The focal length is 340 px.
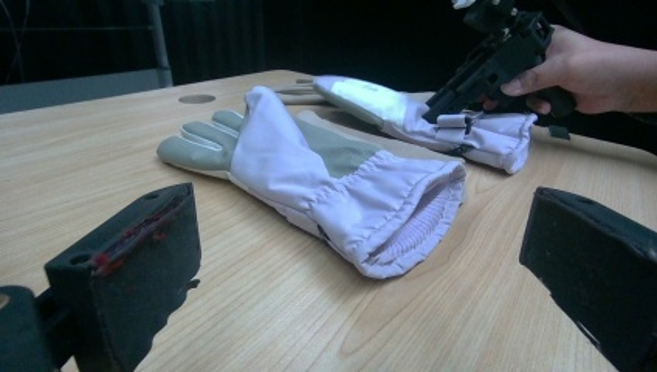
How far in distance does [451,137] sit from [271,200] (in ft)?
0.65

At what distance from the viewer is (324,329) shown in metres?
0.15

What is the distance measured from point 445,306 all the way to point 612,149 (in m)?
0.35

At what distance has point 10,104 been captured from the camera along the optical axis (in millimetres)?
769

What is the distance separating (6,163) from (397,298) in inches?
13.04

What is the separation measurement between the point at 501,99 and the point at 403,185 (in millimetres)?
223

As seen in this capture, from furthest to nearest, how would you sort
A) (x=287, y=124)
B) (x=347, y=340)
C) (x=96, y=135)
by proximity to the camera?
(x=96, y=135) > (x=287, y=124) > (x=347, y=340)

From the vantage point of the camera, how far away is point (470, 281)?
187 millimetres

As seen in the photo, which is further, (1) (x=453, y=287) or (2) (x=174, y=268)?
(1) (x=453, y=287)

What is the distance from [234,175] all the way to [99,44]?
99.4cm

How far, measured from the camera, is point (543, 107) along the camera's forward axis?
352 mm

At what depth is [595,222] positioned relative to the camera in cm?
7.2

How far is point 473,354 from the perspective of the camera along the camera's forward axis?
0.15m

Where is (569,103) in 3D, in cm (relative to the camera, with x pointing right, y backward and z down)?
(24.8, -34.4, -8.6)

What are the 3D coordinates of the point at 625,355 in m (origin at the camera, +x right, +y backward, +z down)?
(0.059, -0.066, 0.034)

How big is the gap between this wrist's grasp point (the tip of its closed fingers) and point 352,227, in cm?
6.7

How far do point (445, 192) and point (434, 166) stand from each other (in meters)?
0.02

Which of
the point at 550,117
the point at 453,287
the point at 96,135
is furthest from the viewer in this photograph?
the point at 550,117

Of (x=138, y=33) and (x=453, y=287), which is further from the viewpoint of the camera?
(x=138, y=33)

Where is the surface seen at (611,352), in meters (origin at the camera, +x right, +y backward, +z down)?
(0.058, -0.068, 0.034)

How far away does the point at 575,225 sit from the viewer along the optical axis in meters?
0.08

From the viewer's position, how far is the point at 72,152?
0.993 ft

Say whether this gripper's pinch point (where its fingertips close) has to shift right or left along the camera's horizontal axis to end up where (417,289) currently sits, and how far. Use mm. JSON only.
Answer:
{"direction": "right", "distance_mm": 38}

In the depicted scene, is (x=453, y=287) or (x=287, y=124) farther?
(x=287, y=124)

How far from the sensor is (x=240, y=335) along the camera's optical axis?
15.0 centimetres

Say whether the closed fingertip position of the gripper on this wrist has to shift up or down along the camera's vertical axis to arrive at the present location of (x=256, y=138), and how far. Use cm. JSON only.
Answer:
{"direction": "up", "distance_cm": 4.2}

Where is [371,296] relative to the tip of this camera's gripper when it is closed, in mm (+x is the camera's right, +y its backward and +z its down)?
(12, -60, 50)
